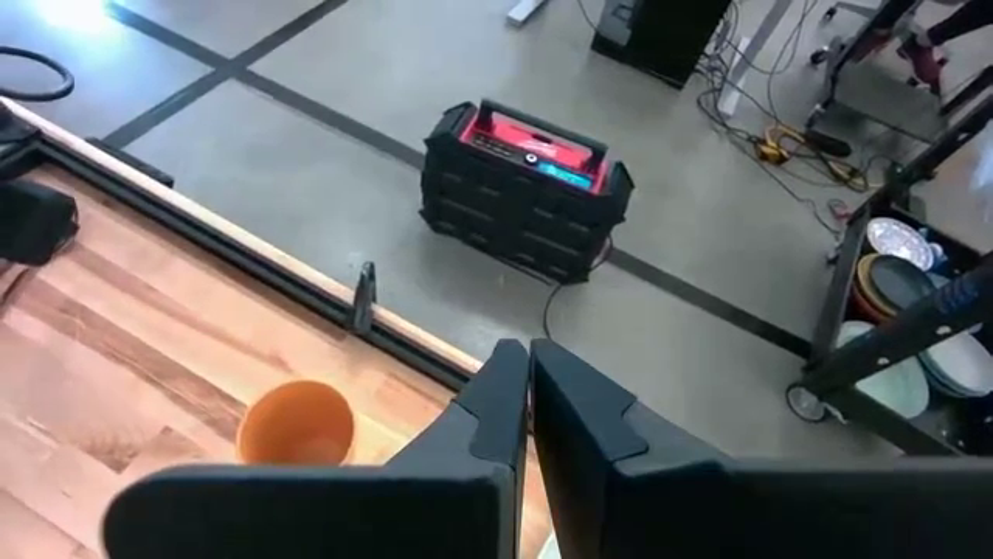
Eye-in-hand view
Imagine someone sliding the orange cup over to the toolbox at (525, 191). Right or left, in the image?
Right

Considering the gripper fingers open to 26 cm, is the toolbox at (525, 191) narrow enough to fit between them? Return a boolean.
False

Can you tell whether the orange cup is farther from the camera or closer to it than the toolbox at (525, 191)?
Closer

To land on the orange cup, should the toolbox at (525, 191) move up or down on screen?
Down

